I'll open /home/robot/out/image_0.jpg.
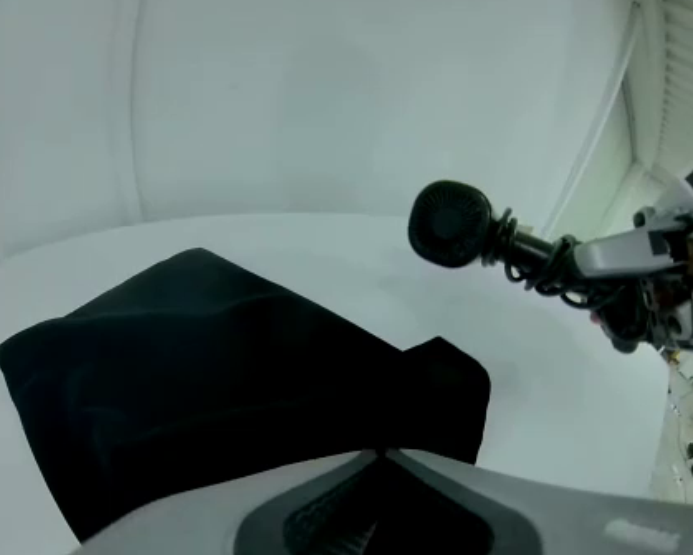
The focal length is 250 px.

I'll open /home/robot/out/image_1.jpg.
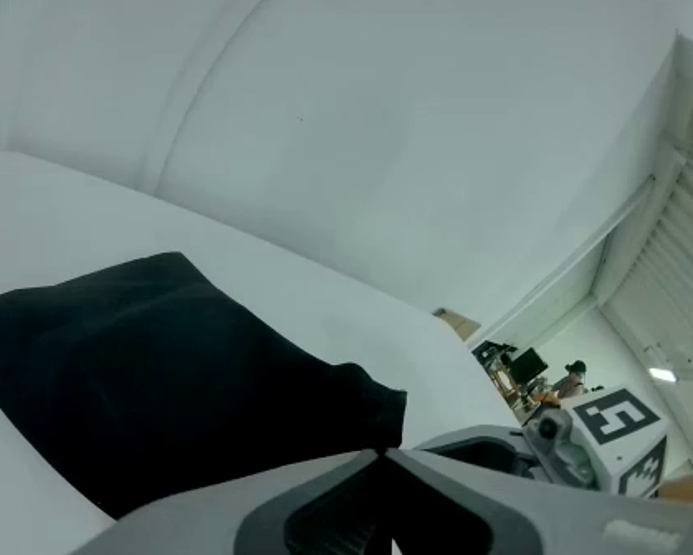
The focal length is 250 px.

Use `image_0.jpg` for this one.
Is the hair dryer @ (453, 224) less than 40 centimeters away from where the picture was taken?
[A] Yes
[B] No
[A] Yes
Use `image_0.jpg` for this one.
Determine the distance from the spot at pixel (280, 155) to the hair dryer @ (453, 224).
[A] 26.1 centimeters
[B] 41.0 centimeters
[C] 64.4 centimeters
[B] 41.0 centimeters
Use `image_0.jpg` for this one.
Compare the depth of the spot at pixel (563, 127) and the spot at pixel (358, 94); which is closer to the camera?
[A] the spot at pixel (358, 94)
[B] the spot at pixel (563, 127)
[A] the spot at pixel (358, 94)
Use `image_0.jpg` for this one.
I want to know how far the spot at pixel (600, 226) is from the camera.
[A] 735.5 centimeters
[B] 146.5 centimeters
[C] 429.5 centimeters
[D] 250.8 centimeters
[D] 250.8 centimeters
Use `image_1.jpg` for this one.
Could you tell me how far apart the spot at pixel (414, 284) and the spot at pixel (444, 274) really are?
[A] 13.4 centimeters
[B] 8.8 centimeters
[A] 13.4 centimeters
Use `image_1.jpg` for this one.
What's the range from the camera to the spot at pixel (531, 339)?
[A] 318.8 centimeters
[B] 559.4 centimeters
[A] 318.8 centimeters
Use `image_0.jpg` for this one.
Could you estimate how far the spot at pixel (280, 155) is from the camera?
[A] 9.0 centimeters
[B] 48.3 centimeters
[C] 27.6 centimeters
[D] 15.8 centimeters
[B] 48.3 centimeters
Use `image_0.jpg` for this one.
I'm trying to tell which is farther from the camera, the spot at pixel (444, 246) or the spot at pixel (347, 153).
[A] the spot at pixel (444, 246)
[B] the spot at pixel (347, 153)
[B] the spot at pixel (347, 153)
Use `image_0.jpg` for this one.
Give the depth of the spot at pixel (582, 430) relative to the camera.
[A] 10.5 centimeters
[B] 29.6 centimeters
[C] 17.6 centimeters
[C] 17.6 centimeters
